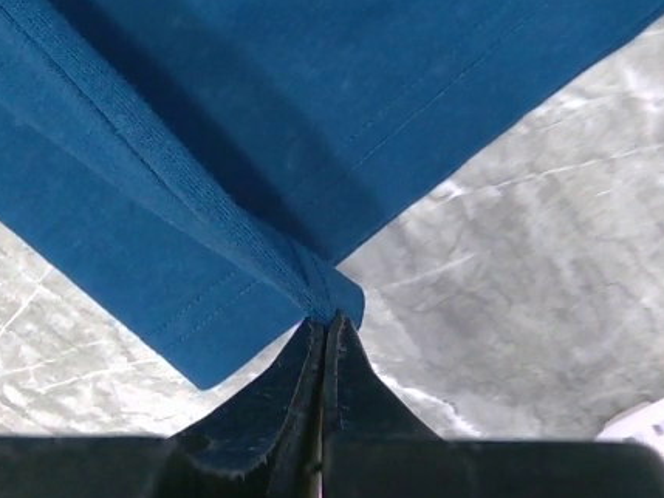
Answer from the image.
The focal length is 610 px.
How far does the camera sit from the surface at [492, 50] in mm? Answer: 150 millimeters
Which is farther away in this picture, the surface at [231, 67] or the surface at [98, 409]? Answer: The surface at [98, 409]
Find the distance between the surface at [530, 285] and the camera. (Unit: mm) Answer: 187 millimeters
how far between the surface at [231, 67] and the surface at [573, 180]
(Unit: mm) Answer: 98 millimeters
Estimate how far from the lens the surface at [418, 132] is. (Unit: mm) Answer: 160 millimeters
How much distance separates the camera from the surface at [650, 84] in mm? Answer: 157 millimeters
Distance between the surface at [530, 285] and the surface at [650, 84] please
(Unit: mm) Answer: 66 millimeters
